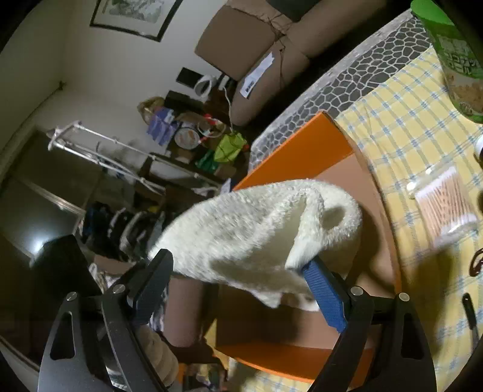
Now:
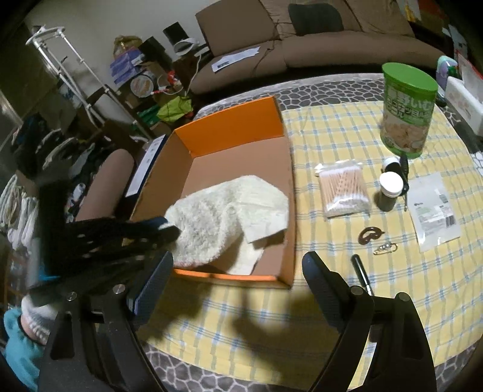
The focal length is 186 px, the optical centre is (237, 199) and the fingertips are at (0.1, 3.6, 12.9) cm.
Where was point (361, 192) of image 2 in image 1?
[467, 208]
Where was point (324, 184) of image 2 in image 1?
[424, 210]
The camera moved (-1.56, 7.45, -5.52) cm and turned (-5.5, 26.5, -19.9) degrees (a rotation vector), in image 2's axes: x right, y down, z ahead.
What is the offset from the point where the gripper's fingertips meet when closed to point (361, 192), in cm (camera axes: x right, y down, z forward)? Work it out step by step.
Match in image 1: (467, 208)
Lens distortion: too large to triangulate
Depth by eye ≈ 21.0 cm
Right of the camera ≈ 16.7 cm
Down from the camera ≈ -1.0 cm
Offset = (right, down, depth) - fingertips = (16.7, -1.0, 21.0) - (0.1, 3.6, 12.9) = (16.6, -4.6, 8.1) cm
Between the fingers? no
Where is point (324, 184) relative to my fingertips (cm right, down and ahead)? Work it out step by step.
Match in image 1: (424, 210)
Lens distortion: too large to triangulate
Depth by eye ≈ 25.1 cm
Right of the camera ≈ 12.8 cm
Down from the camera ≈ -2.3 cm
Offset = (right, down, depth) - fingertips = (12.8, -2.3, 25.1) - (0.1, 3.6, 12.9) = (12.7, -5.9, 12.2) cm
Between the fingers? no
